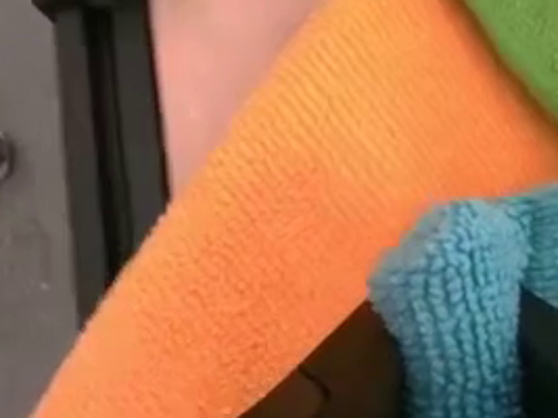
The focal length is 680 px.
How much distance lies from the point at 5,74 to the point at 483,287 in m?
1.082

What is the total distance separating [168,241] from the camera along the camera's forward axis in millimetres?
130

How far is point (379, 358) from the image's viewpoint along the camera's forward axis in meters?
0.078

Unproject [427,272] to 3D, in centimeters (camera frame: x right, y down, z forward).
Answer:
(2.1, 0.9, 9.4)

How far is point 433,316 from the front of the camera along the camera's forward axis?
3.60 inches

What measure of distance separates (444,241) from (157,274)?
58mm

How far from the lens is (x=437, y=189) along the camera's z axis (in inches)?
5.13

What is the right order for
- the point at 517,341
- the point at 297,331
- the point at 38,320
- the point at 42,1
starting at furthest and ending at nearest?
1. the point at 38,320
2. the point at 42,1
3. the point at 297,331
4. the point at 517,341

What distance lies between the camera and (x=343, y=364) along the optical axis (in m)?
0.076

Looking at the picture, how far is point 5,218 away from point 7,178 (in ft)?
0.187

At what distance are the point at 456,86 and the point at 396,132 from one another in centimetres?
1.6

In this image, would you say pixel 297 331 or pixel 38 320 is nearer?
pixel 297 331

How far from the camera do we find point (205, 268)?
0.130m

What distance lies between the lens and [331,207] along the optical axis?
13.0 centimetres

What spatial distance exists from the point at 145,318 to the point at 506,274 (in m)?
0.068

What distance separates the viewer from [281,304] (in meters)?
0.129

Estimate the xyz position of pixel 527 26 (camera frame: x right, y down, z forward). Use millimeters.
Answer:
(48, -35, 124)

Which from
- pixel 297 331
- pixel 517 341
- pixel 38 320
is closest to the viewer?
pixel 517 341

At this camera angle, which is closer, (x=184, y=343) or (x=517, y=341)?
(x=517, y=341)

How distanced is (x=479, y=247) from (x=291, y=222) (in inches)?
1.71

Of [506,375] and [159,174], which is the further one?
[159,174]

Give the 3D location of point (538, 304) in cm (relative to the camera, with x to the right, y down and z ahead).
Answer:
(3.7, 1.4, 9.2)

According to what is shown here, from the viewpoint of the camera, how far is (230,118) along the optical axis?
5.67 inches
